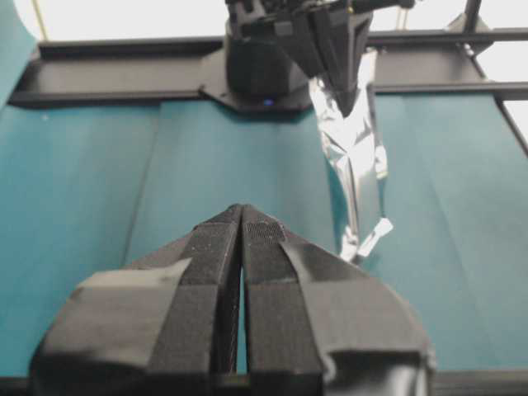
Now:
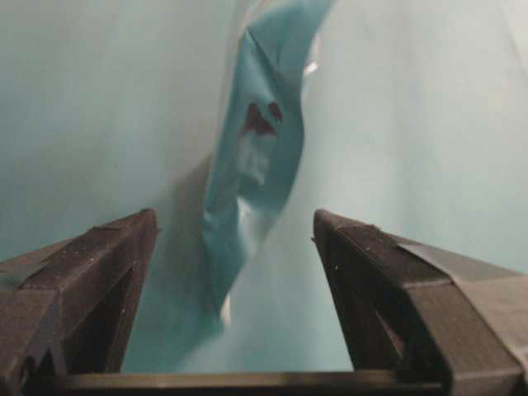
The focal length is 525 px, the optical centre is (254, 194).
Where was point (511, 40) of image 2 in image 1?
[435, 191]
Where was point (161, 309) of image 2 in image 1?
out of view
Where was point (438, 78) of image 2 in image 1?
[385, 237]
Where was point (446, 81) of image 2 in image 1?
[391, 237]
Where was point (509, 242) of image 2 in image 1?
[436, 336]
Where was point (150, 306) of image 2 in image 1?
out of view
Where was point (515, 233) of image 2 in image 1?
[439, 330]
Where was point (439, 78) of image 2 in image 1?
[386, 237]
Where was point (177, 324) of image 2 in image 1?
out of view
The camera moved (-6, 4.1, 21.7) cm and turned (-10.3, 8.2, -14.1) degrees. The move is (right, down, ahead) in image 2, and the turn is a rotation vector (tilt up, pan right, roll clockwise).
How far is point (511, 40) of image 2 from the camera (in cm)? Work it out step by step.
In image 1: (435, 191)
Lens distortion: small
Without the rotation = (435, 191) rotated by (10.3, -8.2, 14.1) degrees = (363, 133)
Disparity in x = 363 - 511 = -148 px
Pixels from centre = 363 - 254 = 109 px
Depth = (focal length · move right - pixels from centre · move ahead) / disparity = (525 · (-6) - 109 · 21.7) / (-148) = (-3150 - 2365.3) / (-148) = -5515.3 / (-148) = 37.3 cm
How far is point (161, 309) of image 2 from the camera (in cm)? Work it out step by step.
In image 1: out of view, so can't triangulate
Depth ≈ 19.6 cm
